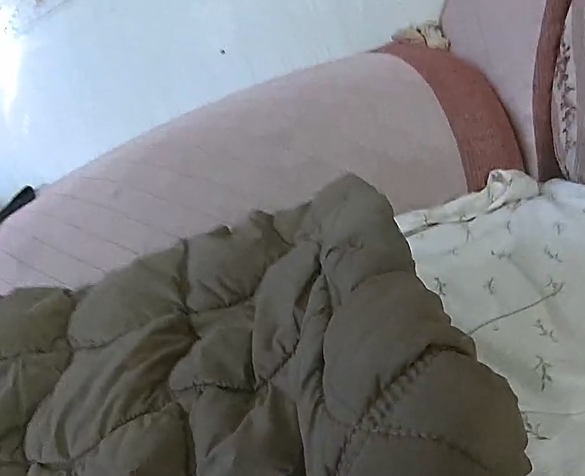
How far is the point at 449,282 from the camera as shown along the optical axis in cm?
37.0

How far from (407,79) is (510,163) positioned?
16.9 centimetres

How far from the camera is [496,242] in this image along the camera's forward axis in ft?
1.33

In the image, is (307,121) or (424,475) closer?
(424,475)

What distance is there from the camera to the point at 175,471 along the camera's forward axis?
0.15 metres

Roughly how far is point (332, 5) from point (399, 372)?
0.77 metres

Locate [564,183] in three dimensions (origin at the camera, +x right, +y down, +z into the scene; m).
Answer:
(0.328, -0.082, 0.473)

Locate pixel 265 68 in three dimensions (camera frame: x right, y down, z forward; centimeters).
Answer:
(-5.6, -29.6, 73.4)

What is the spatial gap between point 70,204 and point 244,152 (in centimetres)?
23.9

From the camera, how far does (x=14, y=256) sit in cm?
51.5

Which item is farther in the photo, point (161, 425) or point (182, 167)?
point (182, 167)

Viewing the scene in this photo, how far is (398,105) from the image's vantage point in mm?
513

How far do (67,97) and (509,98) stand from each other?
709mm

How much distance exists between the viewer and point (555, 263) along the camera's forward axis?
342mm

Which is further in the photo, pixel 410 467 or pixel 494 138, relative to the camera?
pixel 494 138

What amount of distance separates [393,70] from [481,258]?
11.49 inches

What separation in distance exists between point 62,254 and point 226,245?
1.156 feet

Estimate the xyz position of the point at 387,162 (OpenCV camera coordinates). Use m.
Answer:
(0.106, -0.089, 0.500)

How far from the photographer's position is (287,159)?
50.4 centimetres

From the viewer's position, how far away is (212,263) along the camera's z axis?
240 mm

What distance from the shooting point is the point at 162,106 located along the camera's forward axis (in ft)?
2.40

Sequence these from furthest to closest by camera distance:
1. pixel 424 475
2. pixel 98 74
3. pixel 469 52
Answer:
pixel 98 74 > pixel 469 52 > pixel 424 475

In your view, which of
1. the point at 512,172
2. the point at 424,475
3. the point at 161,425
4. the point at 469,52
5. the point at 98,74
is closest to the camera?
the point at 424,475
